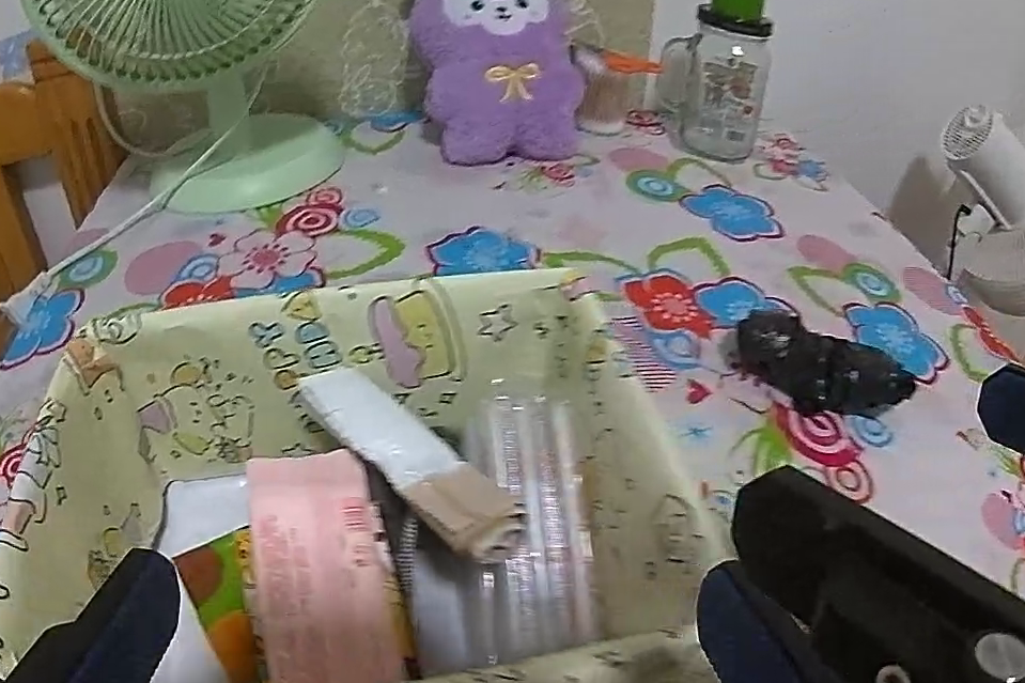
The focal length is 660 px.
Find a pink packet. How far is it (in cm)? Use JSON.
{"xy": [322, 616], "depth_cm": 18.3}
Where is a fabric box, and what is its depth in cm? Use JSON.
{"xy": [156, 399], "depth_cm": 24.6}
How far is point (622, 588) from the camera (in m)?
0.19
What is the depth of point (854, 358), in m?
0.30
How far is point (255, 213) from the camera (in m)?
0.49
